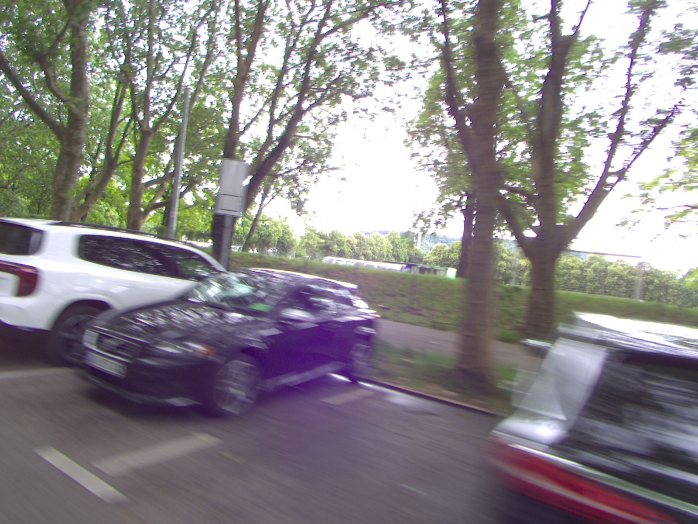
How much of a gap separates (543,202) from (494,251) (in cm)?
720

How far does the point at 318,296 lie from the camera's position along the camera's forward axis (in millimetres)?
7387

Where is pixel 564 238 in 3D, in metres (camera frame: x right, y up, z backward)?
(6.15, 0.63, -12.26)

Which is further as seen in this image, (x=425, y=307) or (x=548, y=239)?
(x=425, y=307)

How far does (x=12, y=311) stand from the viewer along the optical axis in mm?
4614

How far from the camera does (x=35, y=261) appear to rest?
484 cm

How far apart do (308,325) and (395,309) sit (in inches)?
429

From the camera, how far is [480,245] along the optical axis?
257 inches

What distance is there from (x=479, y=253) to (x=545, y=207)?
722 centimetres

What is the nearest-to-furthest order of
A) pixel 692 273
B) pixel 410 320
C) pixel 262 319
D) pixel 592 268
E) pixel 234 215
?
pixel 262 319, pixel 234 215, pixel 410 320, pixel 592 268, pixel 692 273

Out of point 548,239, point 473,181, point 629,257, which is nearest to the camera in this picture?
point 473,181

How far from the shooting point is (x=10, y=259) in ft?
15.6

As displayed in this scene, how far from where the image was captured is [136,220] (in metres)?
23.5

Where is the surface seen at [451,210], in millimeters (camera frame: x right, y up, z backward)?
(6928, 3293, -28977)

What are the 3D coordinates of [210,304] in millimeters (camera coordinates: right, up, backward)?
(-1543, -458, -4783)

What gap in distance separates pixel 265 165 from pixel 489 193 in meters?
14.6

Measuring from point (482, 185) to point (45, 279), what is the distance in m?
5.79

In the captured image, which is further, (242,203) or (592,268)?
(592,268)

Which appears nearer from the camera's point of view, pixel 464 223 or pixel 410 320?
pixel 410 320

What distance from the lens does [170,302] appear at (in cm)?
502

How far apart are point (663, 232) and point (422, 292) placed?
15976mm

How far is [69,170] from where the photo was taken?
45.2ft

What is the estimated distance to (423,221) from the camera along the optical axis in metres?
35.7
